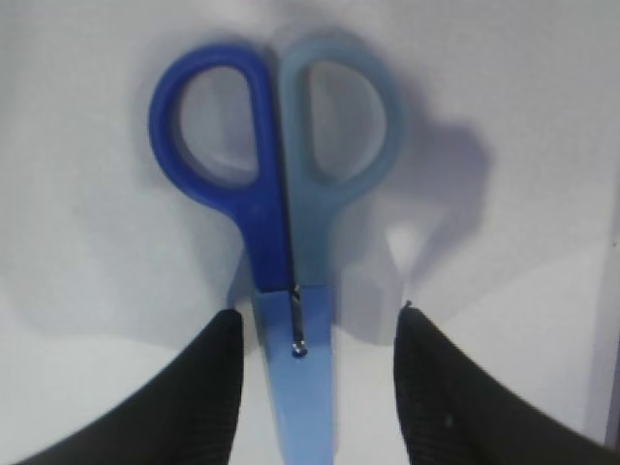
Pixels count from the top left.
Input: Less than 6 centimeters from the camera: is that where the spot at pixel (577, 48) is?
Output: Nope
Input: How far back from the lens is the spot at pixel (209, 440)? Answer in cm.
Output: 8.8 centimeters
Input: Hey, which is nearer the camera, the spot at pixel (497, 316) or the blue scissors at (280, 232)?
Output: The blue scissors at (280, 232)
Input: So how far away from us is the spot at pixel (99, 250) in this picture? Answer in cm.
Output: 11.0 centimeters
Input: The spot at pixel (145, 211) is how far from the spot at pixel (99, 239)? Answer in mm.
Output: 13 millimeters
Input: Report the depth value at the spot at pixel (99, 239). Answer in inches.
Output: 4.3 inches
